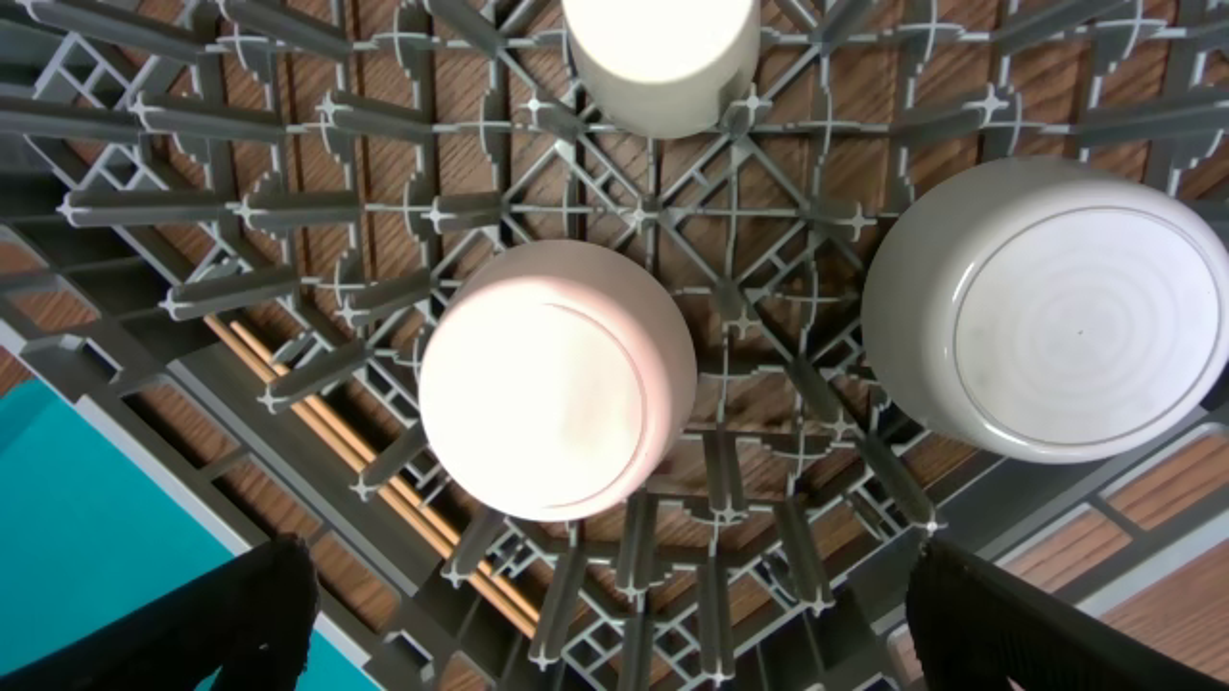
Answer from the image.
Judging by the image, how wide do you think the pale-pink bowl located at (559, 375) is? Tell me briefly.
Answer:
0.100 m or so.
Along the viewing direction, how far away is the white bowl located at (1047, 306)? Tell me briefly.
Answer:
Roughly 0.206 m.
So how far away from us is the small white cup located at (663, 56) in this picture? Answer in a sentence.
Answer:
It's about 0.183 m away.
